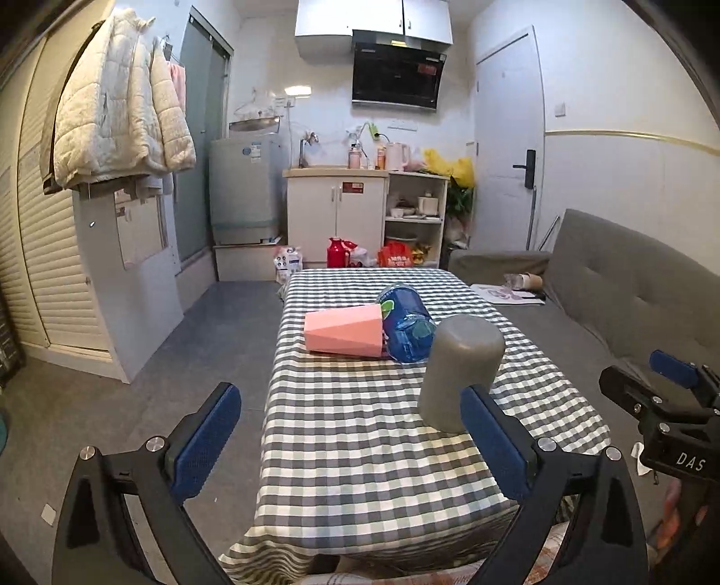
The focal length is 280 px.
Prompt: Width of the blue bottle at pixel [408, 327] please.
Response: 0.060 meters

